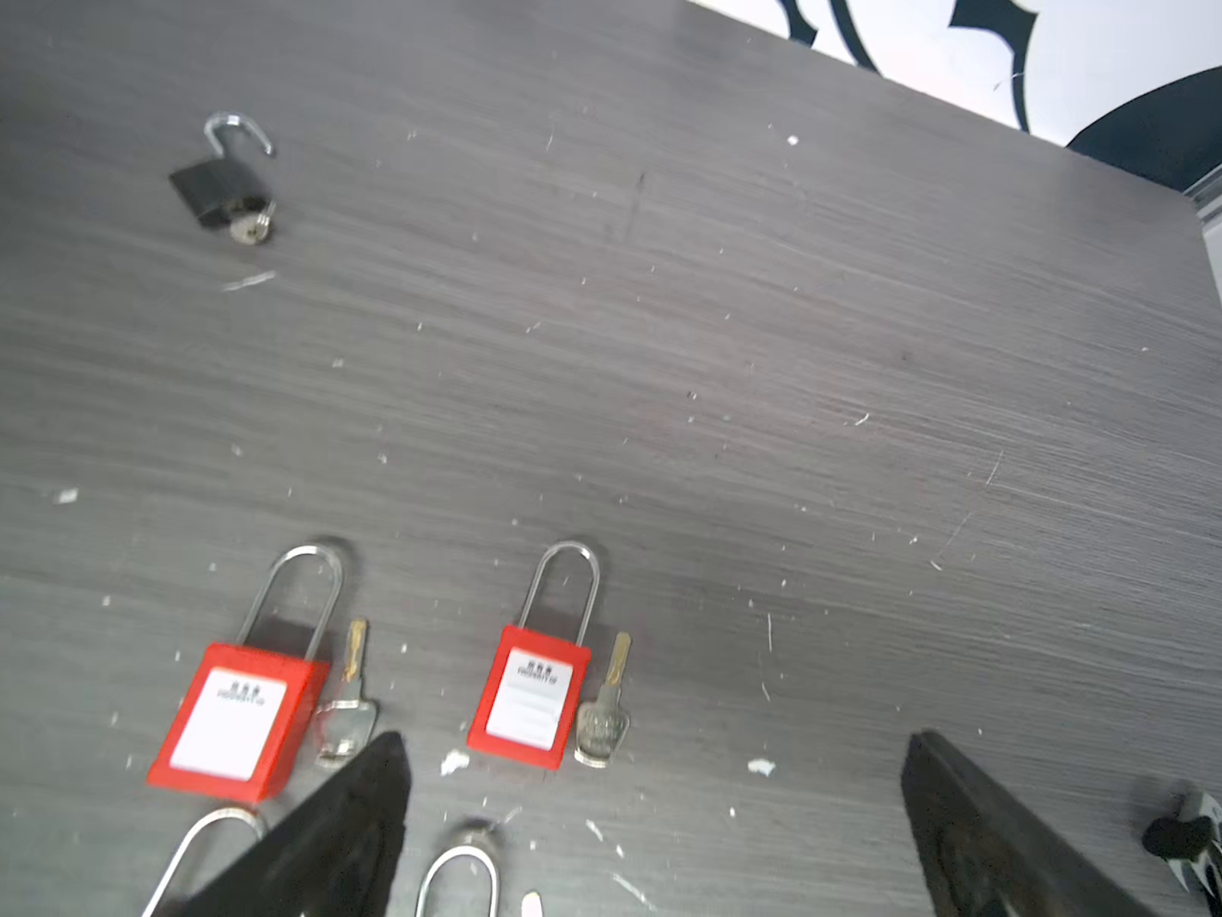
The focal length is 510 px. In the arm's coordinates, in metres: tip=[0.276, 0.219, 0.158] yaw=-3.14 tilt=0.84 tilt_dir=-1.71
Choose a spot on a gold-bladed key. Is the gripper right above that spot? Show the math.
Gold-bladed key: pixel (606, 720)
Spot straight below the gripper: (604, 707)
Error right in the picture ≈ 0.001 m
Error up in the picture ≈ -0.005 m
Picture right, in the arm's axes = (cos(yaw), sin(yaw)) = (cos(-3.14), sin(-3.14)) = (-1.000, -0.002)
Picture up, in the arm's axes = (-sin(yaw), cos(yaw)) = (0.002, -1.000)
Move = error right * picture right + error up * picture up = 0.001 * (-1.000, -0.002) + (-0.005) * (0.002, -1.000) = (-0.001, 0.005) m
New position = tip + move = (0.276, 0.219) + (-0.001, 0.005) = (0.275, 0.224) m
Length of the move = sqrt((-0.001)^2 + 0.005^2) = 0.005 m
Lined up (within 0.02 m)? 0.005 < 0.02, so yes
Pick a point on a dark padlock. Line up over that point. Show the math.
Dark padlock: pixel (229, 199)
Spot straight below the gripper: (604, 707)
Error right in the picture ≈ -0.199 m
Error up in the picture ≈ 0.225 m
Picture right, in the arm's axes = (cos(yaw), sin(yaw)) = (cos(-3.14), sin(-3.14)) = (-1.000, -0.002)
Picture up, in the arm's axes = (-sin(yaw), cos(yaw)) = (0.002, -1.000)
Move = error right * picture right + error up * picture up = -0.199 * (-1.000, -0.002) + 0.225 * (0.002, -1.000) = (0.199, -0.225) m
New position = tip + move = (0.276, 0.219) + (0.199, -0.225) = (0.475, -0.006) m
Length of the move = sqrt(0.199^2 + (-0.225)^2) = 0.300 m
Already lined up (within 0.02 m)? 0.300 >= 0.02, so no
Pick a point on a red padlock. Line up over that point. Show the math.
Red padlock: pixel (239, 727)
Spot straight below the gripper: (604, 707)
Error right in the picture ≈ -0.135 m
Error up in the picture ≈ -0.004 m
Picture right, in the arm's axes = (cos(yaw), sin(yaw)) = (cos(-3.14), sin(-3.14)) = (-1.000, -0.002)
Picture up, in the arm's axes = (-sin(yaw), cos(yaw)) = (0.002, -1.000)
Move = error right * picture right + error up * picture up = -0.135 * (-1.000, -0.002) + (-0.004) * (0.002, -1.000) = (0.135, 0.004) m
New position = tip + move = (0.276, 0.219) + (0.135, 0.004) = (0.411, 0.223) m
Length of the move = sqrt(0.135^2 + 0.004^2) = 0.135 m
Already lined up (within 0.02 m)? 0.135 >= 0.02, so no
